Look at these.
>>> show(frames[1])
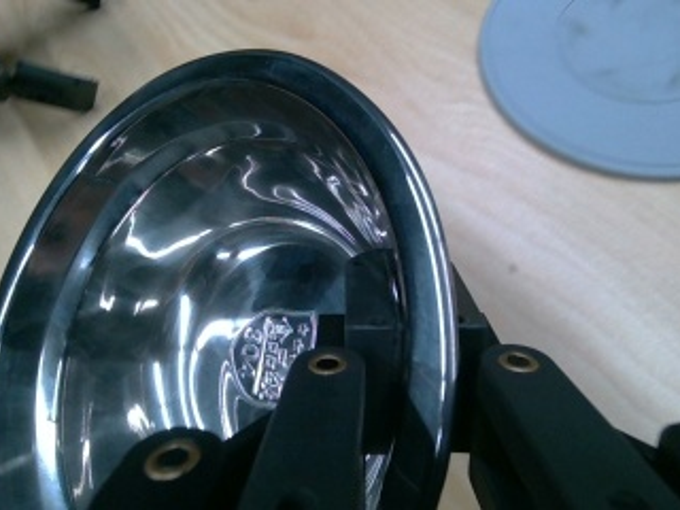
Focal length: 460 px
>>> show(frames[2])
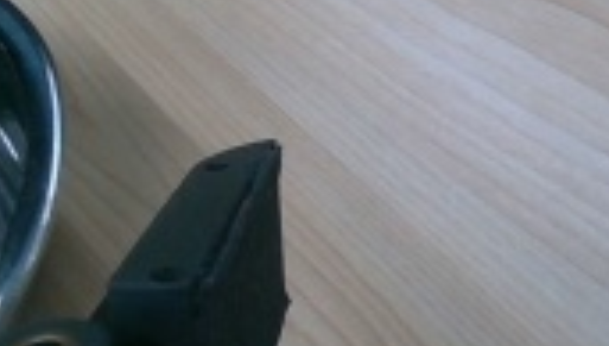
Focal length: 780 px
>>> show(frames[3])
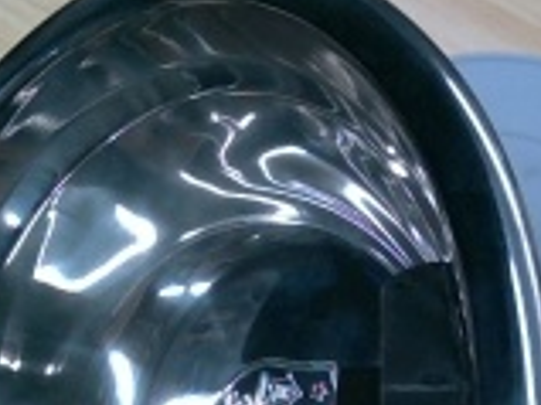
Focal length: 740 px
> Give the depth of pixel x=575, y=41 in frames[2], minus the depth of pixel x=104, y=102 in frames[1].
-94 millimeters.
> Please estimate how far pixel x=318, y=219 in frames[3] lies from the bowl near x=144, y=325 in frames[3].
48 millimeters.
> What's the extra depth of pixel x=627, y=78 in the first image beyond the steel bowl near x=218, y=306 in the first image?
58 millimeters.
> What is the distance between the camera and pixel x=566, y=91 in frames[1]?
222 millimeters.
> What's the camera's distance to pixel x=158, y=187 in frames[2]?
206 millimeters.
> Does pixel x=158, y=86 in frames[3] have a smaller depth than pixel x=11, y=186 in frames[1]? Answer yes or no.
Yes.
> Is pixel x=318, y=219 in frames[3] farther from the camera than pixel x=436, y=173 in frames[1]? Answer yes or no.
No.
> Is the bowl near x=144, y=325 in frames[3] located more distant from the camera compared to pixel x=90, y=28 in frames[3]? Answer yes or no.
Yes.
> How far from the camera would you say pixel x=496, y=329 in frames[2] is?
169 millimeters.
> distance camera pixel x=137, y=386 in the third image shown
166 millimeters.
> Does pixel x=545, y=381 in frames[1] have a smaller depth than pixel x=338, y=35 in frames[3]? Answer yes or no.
Yes.
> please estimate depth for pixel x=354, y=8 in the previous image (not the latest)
222 millimeters.
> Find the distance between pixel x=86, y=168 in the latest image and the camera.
170 millimeters.
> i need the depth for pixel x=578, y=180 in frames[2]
181 millimeters.
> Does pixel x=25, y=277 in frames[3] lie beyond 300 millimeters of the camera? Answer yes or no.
No.
